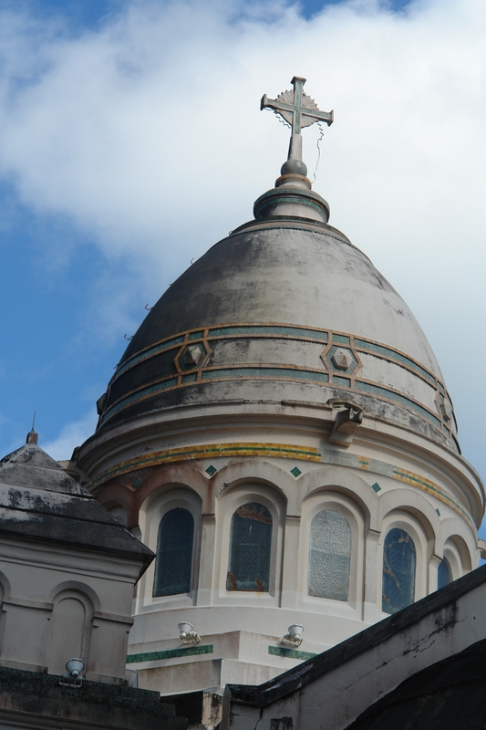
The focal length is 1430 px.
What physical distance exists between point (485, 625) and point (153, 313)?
15.1 m

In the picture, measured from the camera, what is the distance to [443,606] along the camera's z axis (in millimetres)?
16672

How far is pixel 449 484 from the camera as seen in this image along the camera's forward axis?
28.2 meters

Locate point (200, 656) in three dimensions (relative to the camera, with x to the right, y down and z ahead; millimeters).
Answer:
(-721, 4904, 24094)

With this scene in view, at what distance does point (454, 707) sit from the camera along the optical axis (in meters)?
13.9

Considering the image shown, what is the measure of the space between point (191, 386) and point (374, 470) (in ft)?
12.6

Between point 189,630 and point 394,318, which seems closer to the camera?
point 189,630

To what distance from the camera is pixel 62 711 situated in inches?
659

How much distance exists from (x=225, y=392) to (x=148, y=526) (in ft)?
9.46

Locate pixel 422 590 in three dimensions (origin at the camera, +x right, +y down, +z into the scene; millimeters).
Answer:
(3334, 4188, 26562)

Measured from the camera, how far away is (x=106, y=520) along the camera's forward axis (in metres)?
19.4

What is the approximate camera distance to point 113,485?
1083 inches

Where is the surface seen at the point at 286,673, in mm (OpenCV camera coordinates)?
(517, 3642, 16891)

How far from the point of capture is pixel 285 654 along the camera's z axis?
947 inches

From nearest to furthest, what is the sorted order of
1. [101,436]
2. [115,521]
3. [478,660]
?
[478,660] < [115,521] < [101,436]

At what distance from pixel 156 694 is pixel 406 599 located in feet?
31.2

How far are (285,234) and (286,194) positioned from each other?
7.45 feet

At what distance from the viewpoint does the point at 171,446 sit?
26906 mm

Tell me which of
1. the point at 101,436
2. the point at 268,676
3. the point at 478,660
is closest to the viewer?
the point at 478,660

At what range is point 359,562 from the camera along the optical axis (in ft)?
84.9

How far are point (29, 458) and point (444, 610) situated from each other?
6.55m

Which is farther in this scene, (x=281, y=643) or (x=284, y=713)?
(x=281, y=643)

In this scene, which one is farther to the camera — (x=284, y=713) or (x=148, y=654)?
(x=148, y=654)
